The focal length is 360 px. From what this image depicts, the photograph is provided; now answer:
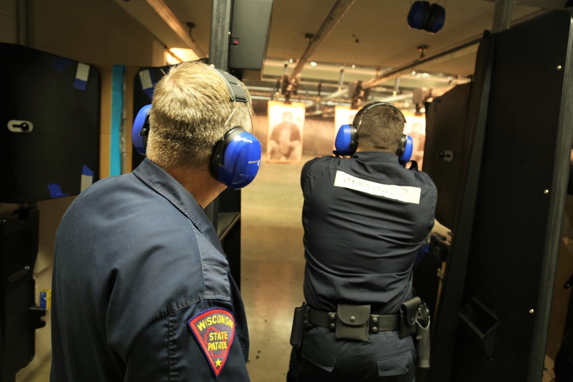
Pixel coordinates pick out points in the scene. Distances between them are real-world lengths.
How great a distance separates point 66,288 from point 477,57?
1881 millimetres

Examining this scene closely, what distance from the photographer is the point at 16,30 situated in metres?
1.91

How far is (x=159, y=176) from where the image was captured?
2.31 feet

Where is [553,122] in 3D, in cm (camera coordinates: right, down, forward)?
(94, -24, 125)

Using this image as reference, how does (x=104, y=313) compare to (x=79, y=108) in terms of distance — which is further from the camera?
(x=79, y=108)

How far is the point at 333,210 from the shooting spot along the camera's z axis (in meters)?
1.54

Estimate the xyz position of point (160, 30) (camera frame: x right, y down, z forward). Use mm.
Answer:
(-1088, -1388, 3082)

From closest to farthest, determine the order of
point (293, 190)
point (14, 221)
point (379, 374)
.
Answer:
point (379, 374), point (14, 221), point (293, 190)

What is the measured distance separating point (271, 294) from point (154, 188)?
3.13 metres

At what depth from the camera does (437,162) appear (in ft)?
7.41

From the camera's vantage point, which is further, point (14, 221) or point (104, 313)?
point (14, 221)

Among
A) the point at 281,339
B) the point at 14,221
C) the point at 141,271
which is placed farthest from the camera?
the point at 281,339

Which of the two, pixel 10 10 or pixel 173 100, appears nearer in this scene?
pixel 173 100

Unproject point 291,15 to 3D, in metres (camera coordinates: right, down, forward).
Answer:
(0.04, -1.30, 2.64)

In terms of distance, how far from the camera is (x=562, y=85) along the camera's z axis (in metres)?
1.21

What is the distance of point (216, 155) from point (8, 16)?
191 centimetres

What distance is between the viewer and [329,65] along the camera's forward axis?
5.08 meters

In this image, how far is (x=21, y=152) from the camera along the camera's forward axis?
1.73 m

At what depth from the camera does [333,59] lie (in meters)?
4.09

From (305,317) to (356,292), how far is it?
27cm

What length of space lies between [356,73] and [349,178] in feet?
18.5

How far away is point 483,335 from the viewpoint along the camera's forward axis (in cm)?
154

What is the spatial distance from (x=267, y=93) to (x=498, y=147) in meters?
6.60
